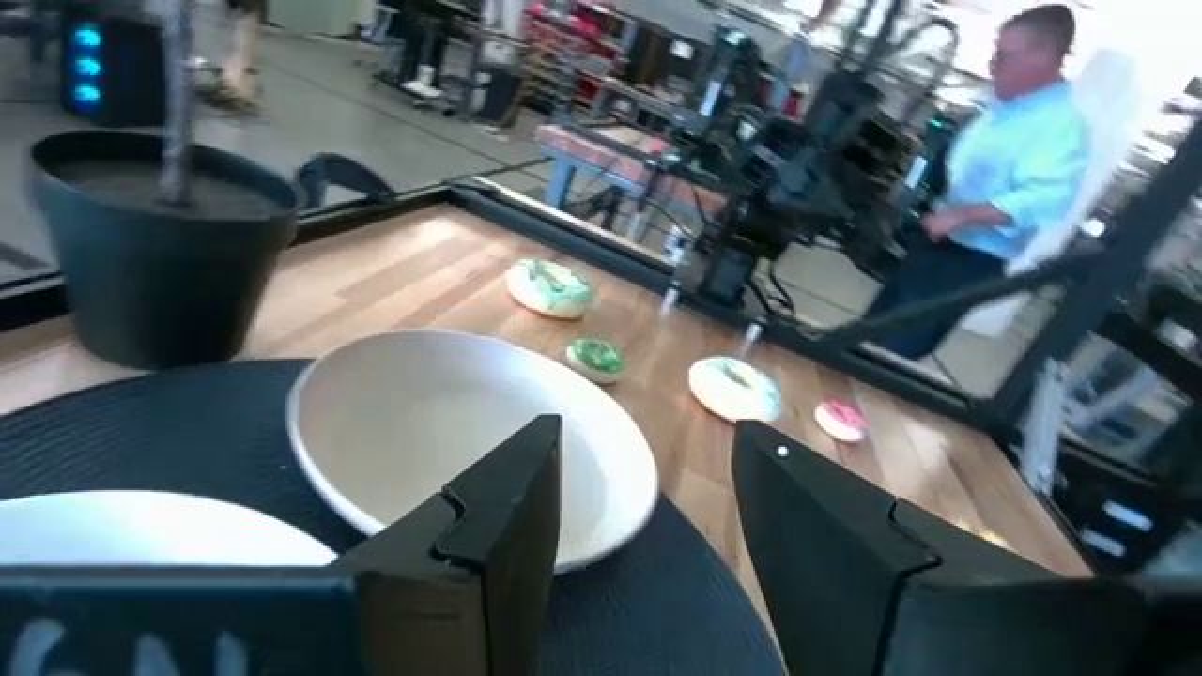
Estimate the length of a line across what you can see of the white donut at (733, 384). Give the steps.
True span ≈ 8.1 cm
Opposite edges: (690, 388), (778, 388)
Apparent span = 778 − 690 = 88 px
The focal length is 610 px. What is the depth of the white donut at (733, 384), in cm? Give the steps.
Depth = focal length × true span / apparent span = 610 × 8.1 / 88 = 56.1 cm
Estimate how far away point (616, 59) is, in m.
4.227
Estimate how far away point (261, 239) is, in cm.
32.1
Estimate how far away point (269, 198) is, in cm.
37.2
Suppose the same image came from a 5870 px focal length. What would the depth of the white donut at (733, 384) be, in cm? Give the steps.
Depth = focal length × true span / apparent span = 5870 × 8.1 / 88 = 540.3 cm
